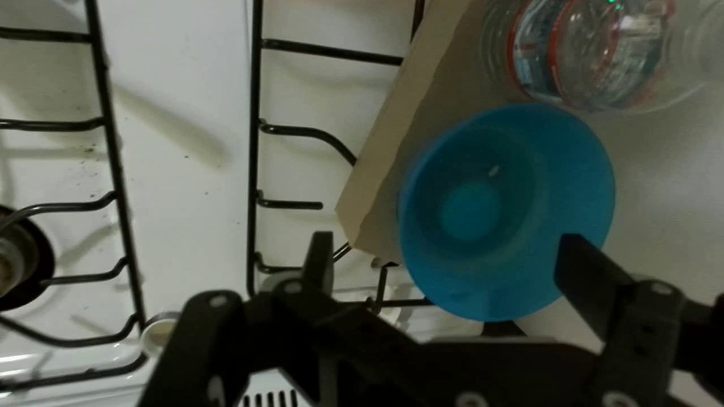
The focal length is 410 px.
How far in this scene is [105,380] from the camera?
37.1cm

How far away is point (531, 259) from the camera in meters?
0.266

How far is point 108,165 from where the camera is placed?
1.048 ft

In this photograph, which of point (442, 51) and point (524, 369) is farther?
point (442, 51)

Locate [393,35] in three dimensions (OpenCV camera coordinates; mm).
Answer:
(23, -140, 340)

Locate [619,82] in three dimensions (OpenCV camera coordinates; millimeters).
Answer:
(117, -57, 191)

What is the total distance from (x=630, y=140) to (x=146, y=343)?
42.5cm

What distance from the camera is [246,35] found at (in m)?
0.313

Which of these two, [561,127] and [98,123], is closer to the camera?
[561,127]

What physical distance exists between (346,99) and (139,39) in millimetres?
157

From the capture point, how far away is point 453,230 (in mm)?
277

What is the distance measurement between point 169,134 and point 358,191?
0.518 ft

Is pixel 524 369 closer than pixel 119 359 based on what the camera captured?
Yes

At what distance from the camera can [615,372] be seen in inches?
2.96

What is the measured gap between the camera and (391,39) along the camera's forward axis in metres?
0.341

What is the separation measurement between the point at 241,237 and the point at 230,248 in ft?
0.046

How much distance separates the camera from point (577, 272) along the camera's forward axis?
5.67 inches

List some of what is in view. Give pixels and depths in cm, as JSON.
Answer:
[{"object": "box", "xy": [391, 152], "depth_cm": 26.1}, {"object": "bowl", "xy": [498, 220], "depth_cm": 27.8}]
